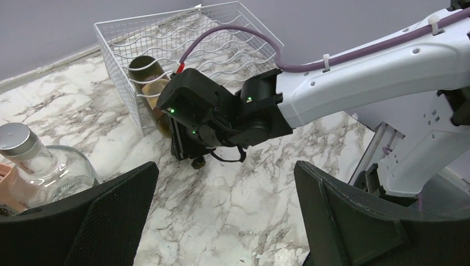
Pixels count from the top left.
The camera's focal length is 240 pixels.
If the bottle at (148,91) tows the metal cap at (15,137) behind it, which way is the pair heading in the image, left or right?
right

If the metal cap at (15,137) were shoved straight toward the bottle at (148,91), which way would it slide in the camera's view, left or right?
right

Were the photo printed and hung upside down on a wall, which of the metal cap at (15,137) or the bottle at (148,91) would be seen nearer the floor?
the bottle

